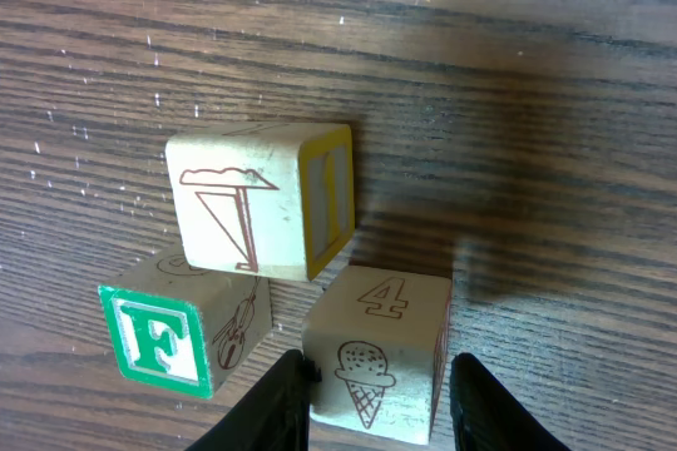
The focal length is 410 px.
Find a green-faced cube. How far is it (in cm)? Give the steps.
Position in the image: (187, 312)
Endpoints: (99, 290), (251, 350)
Size in pixels = sqrt((251 - 99)^2 + (350 - 290)^2) = 163 px
Actual size: about 4.2 cm
Depth = focal length * actual size / size in pixels = 410 * 4.2 / 163 = 10.6 cm
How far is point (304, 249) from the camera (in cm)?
8.2
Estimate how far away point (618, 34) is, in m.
0.081
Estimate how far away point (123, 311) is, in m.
0.102
